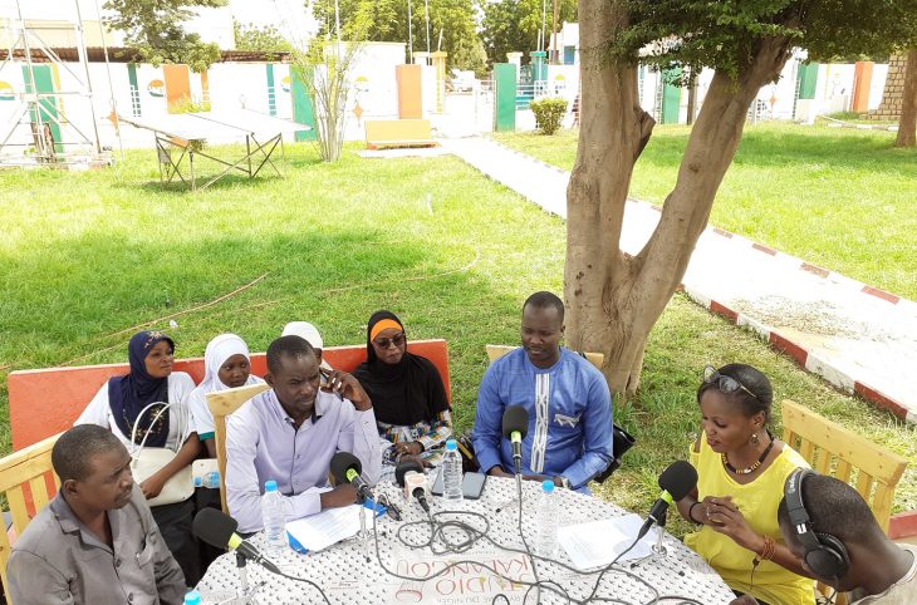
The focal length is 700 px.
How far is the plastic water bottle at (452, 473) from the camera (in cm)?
295.5
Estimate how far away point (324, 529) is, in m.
2.73
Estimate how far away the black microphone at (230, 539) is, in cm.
223.6
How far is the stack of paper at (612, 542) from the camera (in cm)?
262.1
